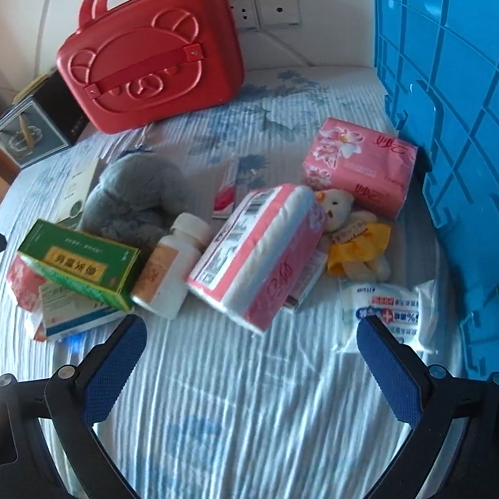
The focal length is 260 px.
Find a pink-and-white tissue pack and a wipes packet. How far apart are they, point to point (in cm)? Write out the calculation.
Pink-and-white tissue pack: at (261, 253), depth ≈ 18.4 cm
Wipes packet: at (386, 312), depth ≈ 19.7 cm
Gap in the image plane ≈ 12.3 cm
Depth gap = 19.7 − 18.4 = 1.3 cm
Straight-line distance = √(gap in the image plane² + depth gap²) = √(12.3² + 1.3²) = 12.4 cm
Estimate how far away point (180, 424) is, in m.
0.192
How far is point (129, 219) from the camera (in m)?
0.247
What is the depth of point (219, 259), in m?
0.200
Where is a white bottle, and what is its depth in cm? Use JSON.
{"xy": [170, 266], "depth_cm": 22.5}
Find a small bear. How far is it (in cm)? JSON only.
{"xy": [357, 237], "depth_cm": 23.3}
